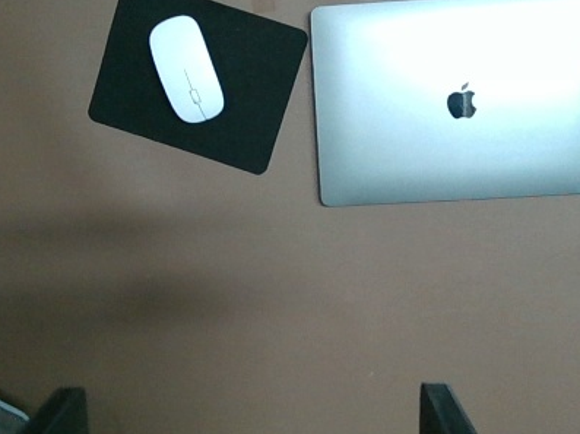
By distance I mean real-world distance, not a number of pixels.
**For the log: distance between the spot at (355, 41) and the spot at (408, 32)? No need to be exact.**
0.05 m.

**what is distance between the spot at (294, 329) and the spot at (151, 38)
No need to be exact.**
0.36 m.

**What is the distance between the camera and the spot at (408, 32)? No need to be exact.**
0.57 m.

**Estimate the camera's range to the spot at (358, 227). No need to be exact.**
0.63 m.

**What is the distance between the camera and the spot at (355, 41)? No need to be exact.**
0.58 m.

